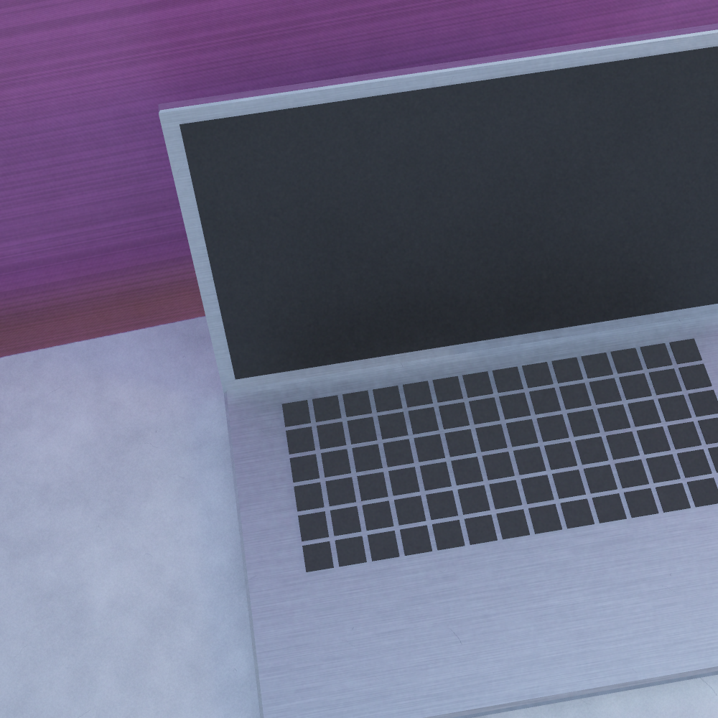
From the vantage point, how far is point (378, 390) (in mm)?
698

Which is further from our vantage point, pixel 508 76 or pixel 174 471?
pixel 174 471

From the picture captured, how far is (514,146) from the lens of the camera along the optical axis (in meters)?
0.605

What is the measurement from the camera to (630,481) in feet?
2.164

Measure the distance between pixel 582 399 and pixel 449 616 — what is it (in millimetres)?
161

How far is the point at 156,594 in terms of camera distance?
2.125 feet

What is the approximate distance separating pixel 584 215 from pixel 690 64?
10.3 cm

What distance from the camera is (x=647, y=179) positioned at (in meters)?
0.635

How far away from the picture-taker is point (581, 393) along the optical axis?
0.692 meters

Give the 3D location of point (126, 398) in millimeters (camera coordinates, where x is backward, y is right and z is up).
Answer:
(-717, -149, -25)

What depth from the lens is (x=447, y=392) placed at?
69.6 cm

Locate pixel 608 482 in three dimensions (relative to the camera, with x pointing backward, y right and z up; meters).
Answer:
(-0.660, 0.147, -0.072)

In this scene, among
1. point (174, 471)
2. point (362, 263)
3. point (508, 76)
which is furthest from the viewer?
point (174, 471)

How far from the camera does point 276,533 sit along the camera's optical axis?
652 mm

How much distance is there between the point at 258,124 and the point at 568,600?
0.309 m

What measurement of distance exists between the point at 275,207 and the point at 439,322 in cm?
13.7

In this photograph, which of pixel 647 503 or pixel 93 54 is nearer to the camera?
pixel 93 54

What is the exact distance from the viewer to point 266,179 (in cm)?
59.7

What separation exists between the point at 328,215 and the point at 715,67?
0.718ft

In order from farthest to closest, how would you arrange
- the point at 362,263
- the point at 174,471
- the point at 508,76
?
the point at 174,471 > the point at 362,263 > the point at 508,76

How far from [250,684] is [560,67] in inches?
14.53

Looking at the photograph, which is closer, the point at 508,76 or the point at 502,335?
the point at 508,76

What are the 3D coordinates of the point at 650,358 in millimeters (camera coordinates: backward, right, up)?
(-703, 182, 0)
